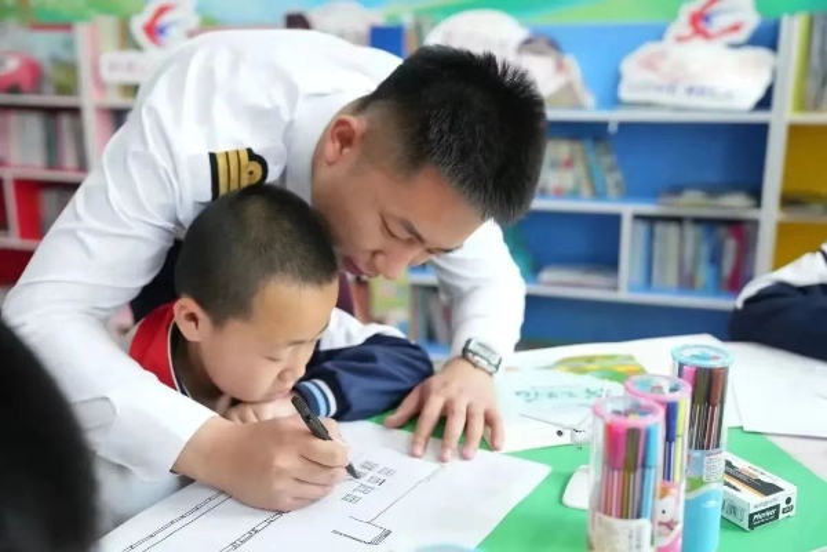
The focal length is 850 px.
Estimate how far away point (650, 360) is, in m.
1.275
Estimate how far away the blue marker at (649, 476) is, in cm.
67.1
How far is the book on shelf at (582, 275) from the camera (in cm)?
301.2
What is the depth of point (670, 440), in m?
0.703
